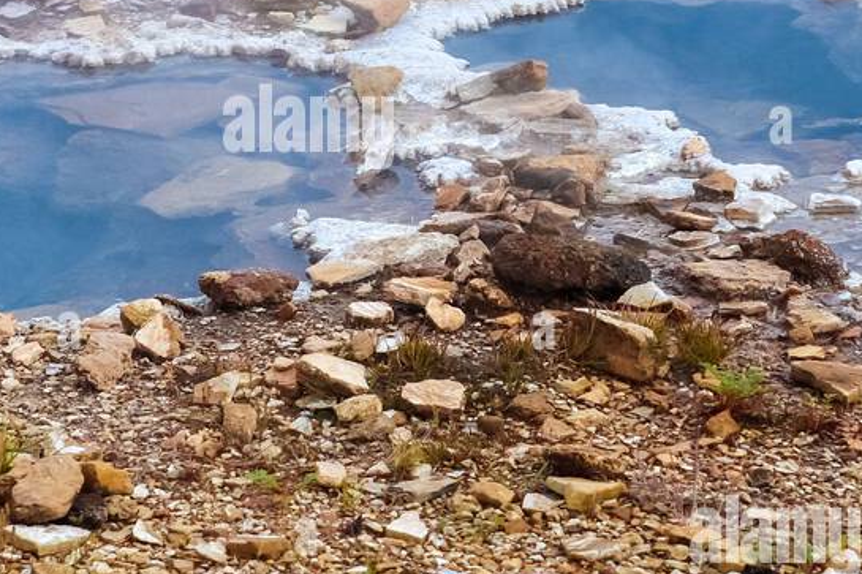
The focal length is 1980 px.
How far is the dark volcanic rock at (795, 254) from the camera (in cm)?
588.3
